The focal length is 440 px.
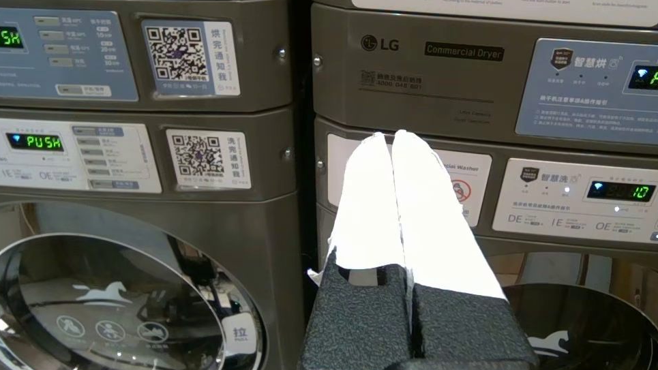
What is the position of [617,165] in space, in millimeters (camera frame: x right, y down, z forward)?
(316, -21, 466)

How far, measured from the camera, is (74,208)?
0.65m

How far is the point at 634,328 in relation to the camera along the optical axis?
0.63m

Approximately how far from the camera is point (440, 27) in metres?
0.42

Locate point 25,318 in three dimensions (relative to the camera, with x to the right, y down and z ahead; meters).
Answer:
(-0.536, 0.235, 0.820)

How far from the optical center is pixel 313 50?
0.49 metres

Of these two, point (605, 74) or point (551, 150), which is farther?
point (551, 150)

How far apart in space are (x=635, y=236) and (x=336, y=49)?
16.54 inches

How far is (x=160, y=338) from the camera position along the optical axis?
814mm

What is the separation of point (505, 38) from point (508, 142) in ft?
0.39

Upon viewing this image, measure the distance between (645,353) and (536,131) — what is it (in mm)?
453

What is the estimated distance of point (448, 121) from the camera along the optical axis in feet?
1.55

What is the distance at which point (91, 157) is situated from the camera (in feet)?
1.92

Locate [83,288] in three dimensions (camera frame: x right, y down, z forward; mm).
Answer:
(-409, 172, 768)

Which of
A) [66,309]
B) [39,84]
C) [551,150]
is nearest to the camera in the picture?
[551,150]

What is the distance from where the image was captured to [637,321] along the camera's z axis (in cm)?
61.4

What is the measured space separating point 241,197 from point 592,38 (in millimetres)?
452

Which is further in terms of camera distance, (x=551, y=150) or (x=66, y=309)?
(x=66, y=309)

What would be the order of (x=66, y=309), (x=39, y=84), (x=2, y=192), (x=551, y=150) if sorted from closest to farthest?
1. (x=551, y=150)
2. (x=39, y=84)
3. (x=2, y=192)
4. (x=66, y=309)

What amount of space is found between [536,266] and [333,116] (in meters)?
0.33

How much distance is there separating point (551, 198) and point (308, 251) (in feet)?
1.21

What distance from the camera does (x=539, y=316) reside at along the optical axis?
640mm

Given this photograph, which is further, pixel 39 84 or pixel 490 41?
pixel 39 84
